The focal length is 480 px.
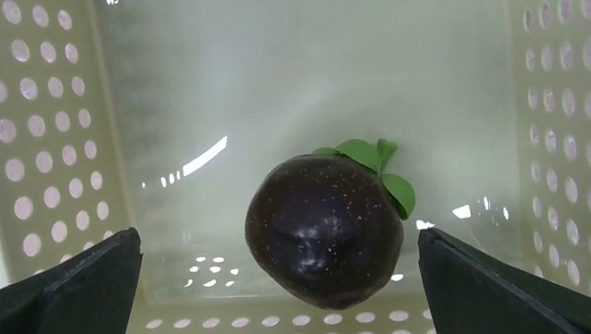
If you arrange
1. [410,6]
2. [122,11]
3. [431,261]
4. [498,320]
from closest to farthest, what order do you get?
1. [498,320]
2. [431,261]
3. [410,6]
4. [122,11]

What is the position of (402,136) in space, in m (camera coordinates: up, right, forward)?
(0.014, 0.049, 0.219)

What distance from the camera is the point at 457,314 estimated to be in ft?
0.388

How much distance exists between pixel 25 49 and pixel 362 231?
0.492 feet

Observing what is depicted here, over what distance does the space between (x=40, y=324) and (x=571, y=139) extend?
0.164 m

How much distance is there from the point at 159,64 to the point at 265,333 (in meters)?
0.137

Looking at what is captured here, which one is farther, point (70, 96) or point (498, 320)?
point (70, 96)

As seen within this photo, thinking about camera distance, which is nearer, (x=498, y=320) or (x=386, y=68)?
(x=498, y=320)

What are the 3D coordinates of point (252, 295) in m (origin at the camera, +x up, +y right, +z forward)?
(-0.066, -0.022, 0.246)

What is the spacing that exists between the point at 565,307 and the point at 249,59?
0.171 m

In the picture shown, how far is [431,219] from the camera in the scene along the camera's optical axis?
0.224 metres

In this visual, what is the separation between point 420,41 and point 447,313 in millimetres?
127

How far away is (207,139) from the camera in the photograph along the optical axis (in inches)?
9.18

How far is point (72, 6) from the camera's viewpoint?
0.216m

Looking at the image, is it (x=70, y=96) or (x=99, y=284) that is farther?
(x=70, y=96)

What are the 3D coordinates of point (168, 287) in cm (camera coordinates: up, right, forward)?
(-6.4, -6.8, 25.3)

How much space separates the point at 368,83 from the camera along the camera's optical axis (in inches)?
8.52

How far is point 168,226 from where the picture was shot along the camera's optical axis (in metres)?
0.246

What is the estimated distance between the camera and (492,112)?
0.211 metres

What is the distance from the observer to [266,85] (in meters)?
0.224

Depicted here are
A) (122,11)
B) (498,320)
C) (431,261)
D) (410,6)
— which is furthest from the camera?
(122,11)

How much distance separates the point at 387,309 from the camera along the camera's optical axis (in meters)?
0.221

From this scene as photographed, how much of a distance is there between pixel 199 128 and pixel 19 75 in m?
0.081
